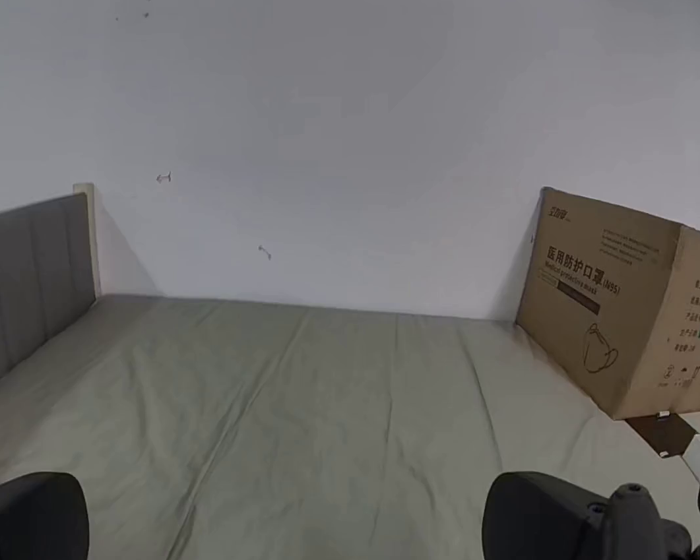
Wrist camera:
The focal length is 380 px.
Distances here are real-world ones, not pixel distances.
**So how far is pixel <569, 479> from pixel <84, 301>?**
135 centimetres

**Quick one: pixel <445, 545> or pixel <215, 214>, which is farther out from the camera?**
pixel <215, 214>

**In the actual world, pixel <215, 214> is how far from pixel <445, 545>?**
104 centimetres

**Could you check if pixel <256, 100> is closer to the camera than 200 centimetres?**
yes

